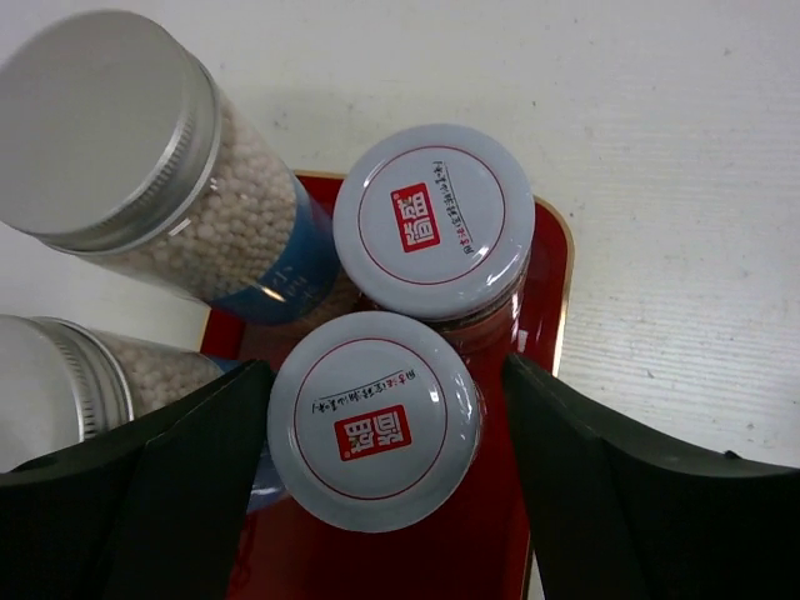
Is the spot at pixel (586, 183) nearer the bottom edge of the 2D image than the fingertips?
No.

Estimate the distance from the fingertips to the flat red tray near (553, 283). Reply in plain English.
Distance from the claw tips to the flat red tray near (553, 283) is estimated at 106 millimeters.

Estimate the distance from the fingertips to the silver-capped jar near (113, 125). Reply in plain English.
Distance from the claw tips to the silver-capped jar near (113, 125) is estimated at 93 millimeters.

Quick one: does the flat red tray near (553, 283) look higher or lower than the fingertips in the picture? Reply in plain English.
The flat red tray near (553, 283) is higher in the picture.

